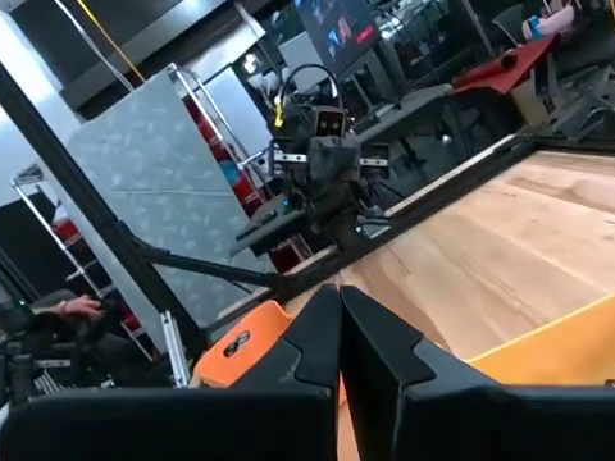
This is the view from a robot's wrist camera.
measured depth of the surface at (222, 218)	95.0in.
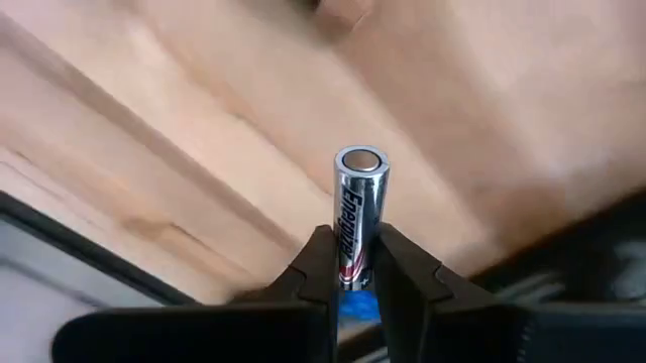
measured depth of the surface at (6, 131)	6.6in.
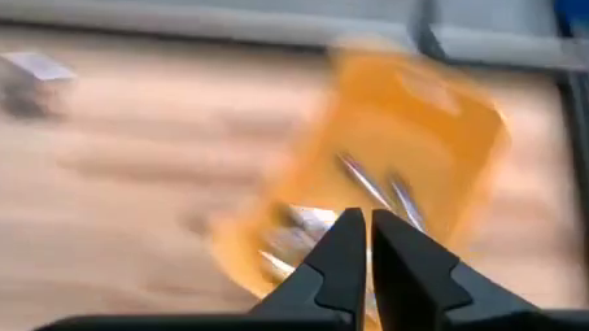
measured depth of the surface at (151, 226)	14.5in.
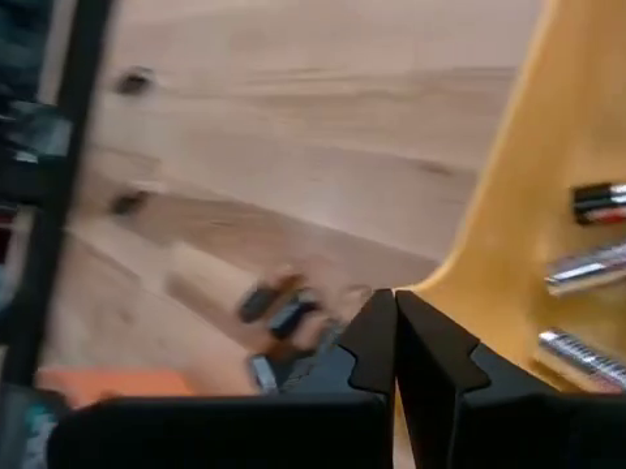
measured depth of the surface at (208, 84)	13.1in.
